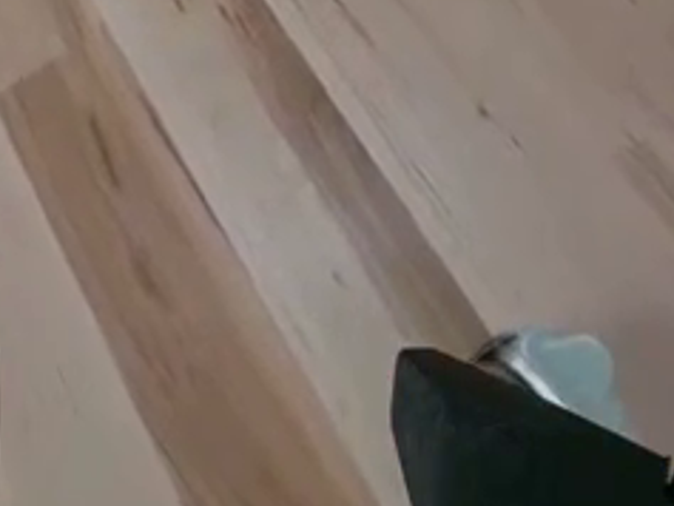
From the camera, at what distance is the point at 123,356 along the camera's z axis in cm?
24.9

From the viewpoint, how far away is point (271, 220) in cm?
25.6

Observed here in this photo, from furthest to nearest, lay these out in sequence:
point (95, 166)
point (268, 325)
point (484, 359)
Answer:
point (95, 166)
point (268, 325)
point (484, 359)

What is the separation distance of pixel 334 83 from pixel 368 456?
10.3cm

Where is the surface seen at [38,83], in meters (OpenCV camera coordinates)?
(-0.093, -0.054, 0.278)

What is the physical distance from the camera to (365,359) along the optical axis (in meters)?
0.24

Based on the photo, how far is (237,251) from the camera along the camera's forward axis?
0.25 meters

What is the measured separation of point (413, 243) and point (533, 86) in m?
0.05

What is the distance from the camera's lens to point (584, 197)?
0.816ft

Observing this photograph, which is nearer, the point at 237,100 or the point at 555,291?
the point at 555,291

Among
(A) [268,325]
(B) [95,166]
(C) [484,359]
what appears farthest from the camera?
(B) [95,166]

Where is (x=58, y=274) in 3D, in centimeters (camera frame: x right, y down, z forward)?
(-8.0, 0.6, 25.8)

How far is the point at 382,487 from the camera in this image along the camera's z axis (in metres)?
0.23

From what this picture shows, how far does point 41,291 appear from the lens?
10.12 inches

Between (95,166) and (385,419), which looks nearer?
(385,419)

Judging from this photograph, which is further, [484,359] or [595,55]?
[595,55]

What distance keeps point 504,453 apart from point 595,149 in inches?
6.97

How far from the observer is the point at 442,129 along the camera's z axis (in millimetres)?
258

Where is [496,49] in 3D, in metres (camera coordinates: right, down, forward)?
(0.041, -0.055, 0.264)

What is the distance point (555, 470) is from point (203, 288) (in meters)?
0.18

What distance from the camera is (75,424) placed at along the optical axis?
0.800 ft

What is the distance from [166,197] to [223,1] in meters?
0.07

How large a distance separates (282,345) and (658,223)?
95 mm
